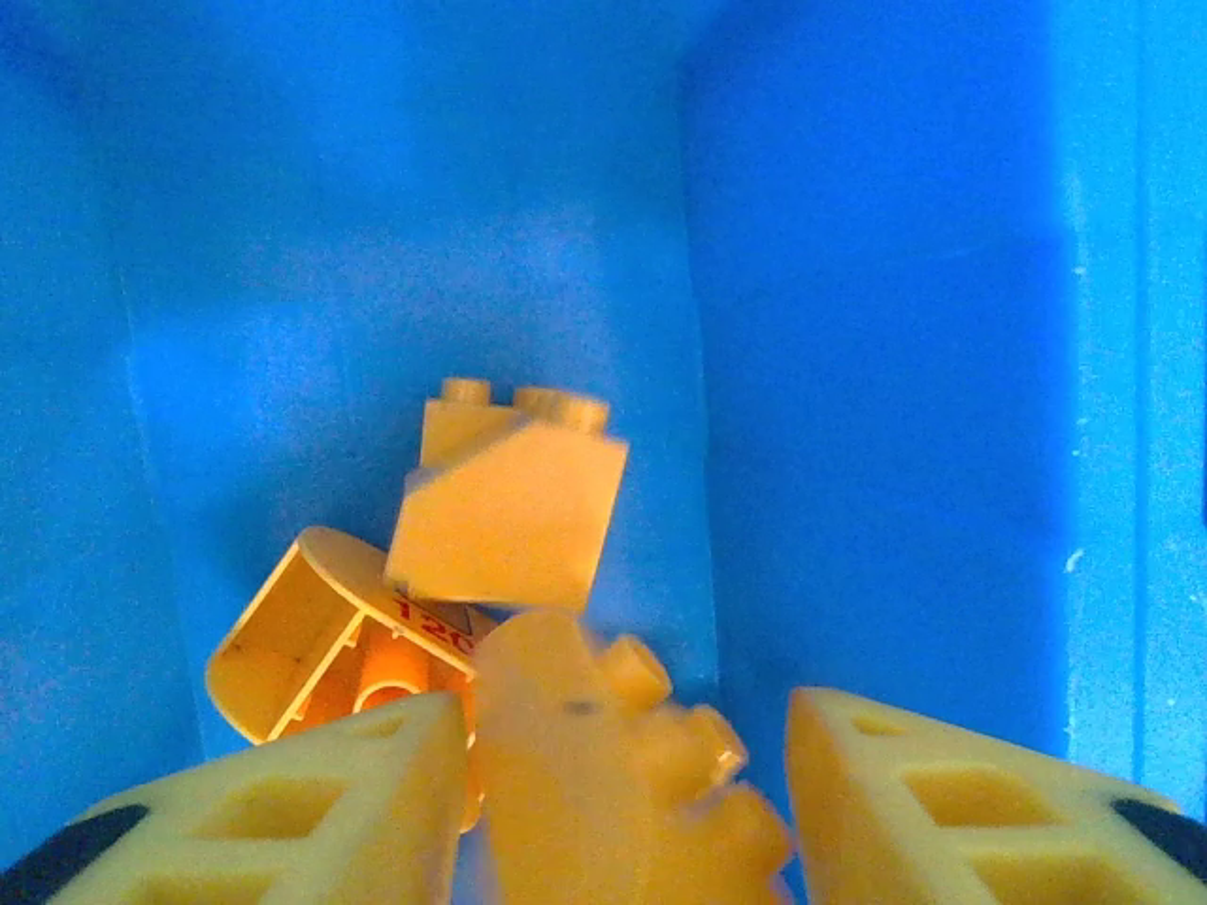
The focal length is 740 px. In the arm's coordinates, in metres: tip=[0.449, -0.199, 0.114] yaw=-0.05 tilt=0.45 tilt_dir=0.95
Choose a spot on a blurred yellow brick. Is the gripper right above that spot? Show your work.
Blurred yellow brick: pixel (604, 755)
Spot straight below the gripper: (623, 731)
Offset right in the picture ~ -0.002 m
Offset up in the picture ~ -0.002 m
Picture right, in the arm's axes = (cos(yaw), sin(yaw)) = (cos(-0.05), sin(-0.05)) = (0.999, -0.050)
Picture up, in the arm's axes = (-sin(yaw), cos(yaw)) = (0.050, 0.999)
Move = offset right * picture right + offset up * picture up = -0.002 * (0.999, -0.050) + (-0.002) * (0.050, 0.999) = (-0.002, -0.002) m
New position = tip + move = (0.449, -0.199) + (-0.002, -0.002) = (0.447, -0.201) m
Distance to move = sqrt((-0.002)**2 + (-0.002)**2) = 0.003 m
Lined up (within 0.02 m)? 0.003 < 0.02, so yes
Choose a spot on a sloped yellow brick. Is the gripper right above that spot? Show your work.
Sloped yellow brick: pixel (506, 510)
Spot straight below the gripper: (623, 731)
Offset right in the picture ~ -0.010 m
Offset up in the picture ~ 0.025 m
Picture right, in the arm's axes = (cos(yaw), sin(yaw)) = (cos(-0.05), sin(-0.05)) = (0.999, -0.050)
Picture up, in the arm's axes = (-sin(yaw), cos(yaw)) = (0.050, 0.999)
Move = offset right * picture right + offset up * picture up = -0.010 * (0.999, -0.050) + 0.025 * (0.050, 0.999) = (-0.009, 0.025) m
New position = tip + move = (0.449, -0.199) + (-0.009, 0.025) = (0.440, -0.174) m
Distance to move = sqrt((-0.009)**2 + 0.025**2) = 0.027 m
Lined up (within 0.02 m)? 0.027 >= 0.02, so no
